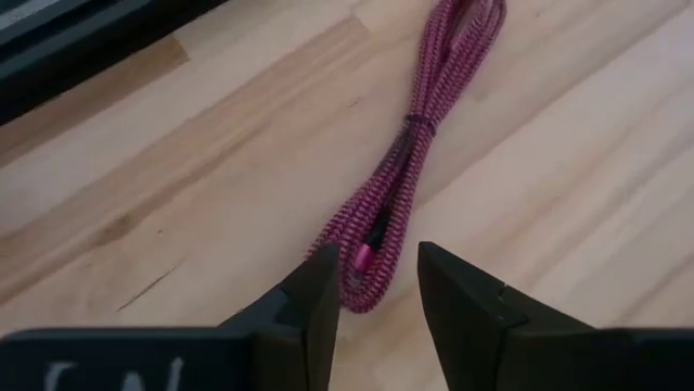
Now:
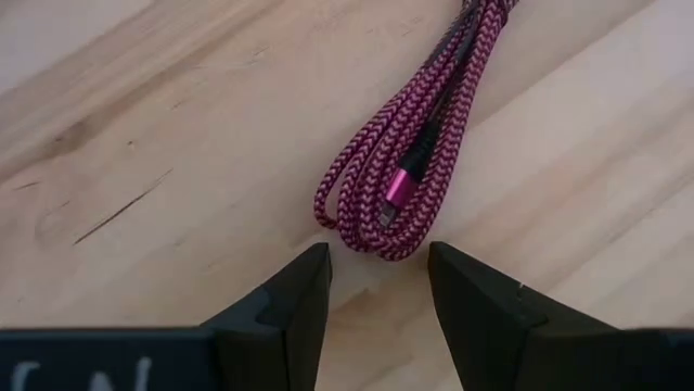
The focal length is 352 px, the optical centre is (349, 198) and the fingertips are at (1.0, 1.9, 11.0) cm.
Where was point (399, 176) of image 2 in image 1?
[363, 250]
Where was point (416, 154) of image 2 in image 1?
[376, 232]
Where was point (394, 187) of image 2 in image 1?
[359, 258]
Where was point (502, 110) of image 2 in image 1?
[443, 191]
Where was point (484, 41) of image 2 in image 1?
[419, 150]
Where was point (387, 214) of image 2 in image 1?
[356, 278]
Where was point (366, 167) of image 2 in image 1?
[339, 242]
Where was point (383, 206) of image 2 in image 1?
[352, 273]
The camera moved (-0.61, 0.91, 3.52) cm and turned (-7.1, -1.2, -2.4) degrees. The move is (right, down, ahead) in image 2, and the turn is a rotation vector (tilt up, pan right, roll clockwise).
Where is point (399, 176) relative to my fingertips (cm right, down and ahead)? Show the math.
Same point in image 1: (363, 250)
Lens distortion: small
Corrected for the turn = (363, 250) rotated by (7.1, 1.2, 2.4) degrees = (369, 207)
Parallax in y = 207 − 176 = 31 px
Pixels from centre = 207 − 198 = 9 px
Depth = (focal length × move down − pixels from centre × move ahead) / parallax = (352 × 0.91 − 9 × 3.52) / 31 = (320.32 − 31.68) / 31 = 288.64 / 31 = 9.3 cm
Right of the camera = (x − centre x) × depth / focal length = (399 − 349) × 9.3 / 352 = 1.3 cm
Down from the camera = (y − centre y) × depth / focal length = (176 − 198) × 9.3 / 352 = -0.6 cm
From the fingertips = (right, down, depth) − fingertips = (1.3, -0.6, 9.3) − (1.0, 1.9, 11.0) = (0.3, -2.5, -1.7) cm
Would closing now pinch that exact spot? no
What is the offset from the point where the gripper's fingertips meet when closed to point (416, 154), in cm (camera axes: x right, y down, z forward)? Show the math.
Same point in image 1: (376, 232)
Lens distortion: small
Corrected for the turn = (376, 232) rotated by (7.1, 1.2, 2.4) degrees = (383, 190)
Parallax in y = 190 − 154 = 36 px
Pixels from centre = 190 − 198 = -8 px
Depth = (focal length × move down − pixels from centre × move ahead) / parallax = (352 × 0.91 − (-8) × 3.52) / 36 = (320.32 − (-28.16)) / 36 = 348.48 / 36 = 9.7 cm
Right of the camera = (x − centre x) × depth / focal length = (416 − 349) × 9.7 / 352 = 1.8 cm
Down from the camera = (y − centre y) × depth / focal length = (154 − 198) × 9.7 / 352 = -1.2 cm
From the fingertips = (right, down, depth) − fingertips = (1.8, -1.2, 9.7) − (1.0, 1.9, 11.0) = (0.8, -3.1, -1.3) cm
Would closing now pinch that exact spot? no
